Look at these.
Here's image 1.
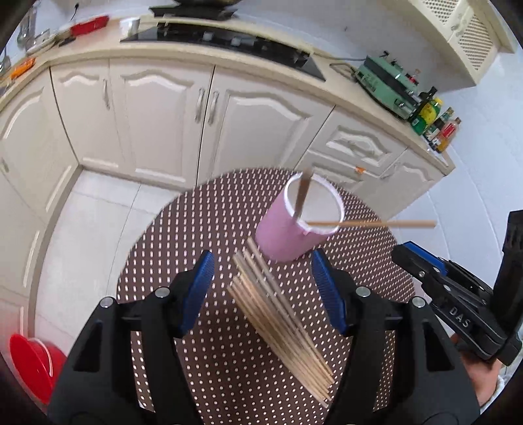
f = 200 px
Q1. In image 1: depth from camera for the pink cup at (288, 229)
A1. roughly 8.5 in

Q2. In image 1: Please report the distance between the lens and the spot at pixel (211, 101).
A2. roughly 22.8 in

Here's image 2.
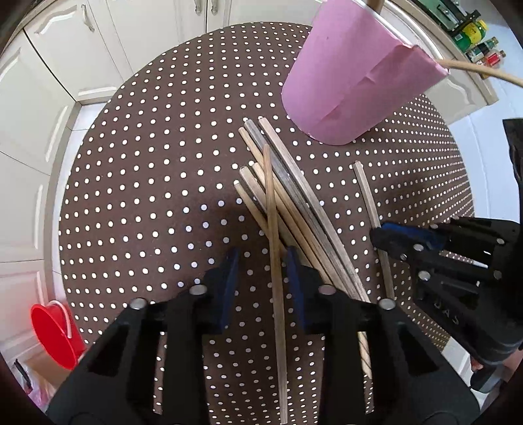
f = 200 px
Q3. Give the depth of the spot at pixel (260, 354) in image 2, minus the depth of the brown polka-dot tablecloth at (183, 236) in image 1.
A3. -5.6 in

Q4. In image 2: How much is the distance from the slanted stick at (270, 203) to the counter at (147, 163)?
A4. roughly 3.5 in

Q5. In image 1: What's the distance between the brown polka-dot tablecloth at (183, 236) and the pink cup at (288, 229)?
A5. roughly 5.6 in

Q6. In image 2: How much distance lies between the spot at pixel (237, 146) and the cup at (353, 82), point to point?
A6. roughly 3.4 in

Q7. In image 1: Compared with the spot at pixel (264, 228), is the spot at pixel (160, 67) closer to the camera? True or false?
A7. false

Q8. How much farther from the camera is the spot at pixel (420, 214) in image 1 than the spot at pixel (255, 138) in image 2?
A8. 30.3 in

